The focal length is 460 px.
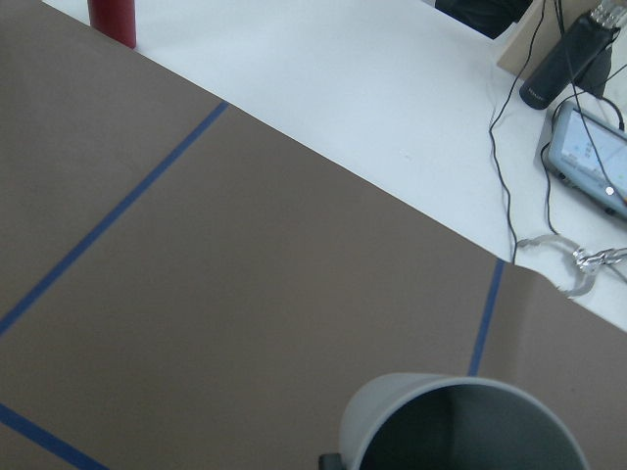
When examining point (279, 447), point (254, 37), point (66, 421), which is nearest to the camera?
point (66, 421)

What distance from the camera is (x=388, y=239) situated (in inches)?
21.06

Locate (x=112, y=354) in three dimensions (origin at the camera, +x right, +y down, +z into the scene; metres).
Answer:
(-0.171, 0.100, 0.387)

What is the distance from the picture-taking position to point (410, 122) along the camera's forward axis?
821 mm

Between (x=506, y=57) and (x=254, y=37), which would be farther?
(x=506, y=57)

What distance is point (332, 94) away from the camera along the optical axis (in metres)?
0.80

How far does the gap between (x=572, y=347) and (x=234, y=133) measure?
1.550 feet

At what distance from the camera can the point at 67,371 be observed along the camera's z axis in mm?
370

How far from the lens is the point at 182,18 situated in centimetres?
79.0

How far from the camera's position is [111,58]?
0.56 m

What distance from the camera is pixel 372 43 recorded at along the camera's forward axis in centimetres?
91.2

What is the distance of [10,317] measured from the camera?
14.90 inches

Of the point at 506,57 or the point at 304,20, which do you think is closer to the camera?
the point at 304,20

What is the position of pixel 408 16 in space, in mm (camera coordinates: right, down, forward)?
(207, -488, 1002)

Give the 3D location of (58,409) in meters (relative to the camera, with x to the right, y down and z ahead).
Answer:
(-0.200, 0.135, 0.355)

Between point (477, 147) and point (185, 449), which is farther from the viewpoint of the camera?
point (477, 147)

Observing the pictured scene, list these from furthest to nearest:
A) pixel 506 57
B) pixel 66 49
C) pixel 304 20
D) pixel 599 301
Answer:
pixel 506 57 > pixel 304 20 > pixel 599 301 > pixel 66 49

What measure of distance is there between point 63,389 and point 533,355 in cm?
46.9

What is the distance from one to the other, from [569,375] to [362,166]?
405 millimetres

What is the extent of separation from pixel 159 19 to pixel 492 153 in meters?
0.63

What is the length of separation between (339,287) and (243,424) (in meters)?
0.17

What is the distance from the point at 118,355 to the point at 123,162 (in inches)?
8.27

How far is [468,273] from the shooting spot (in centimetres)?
54.2
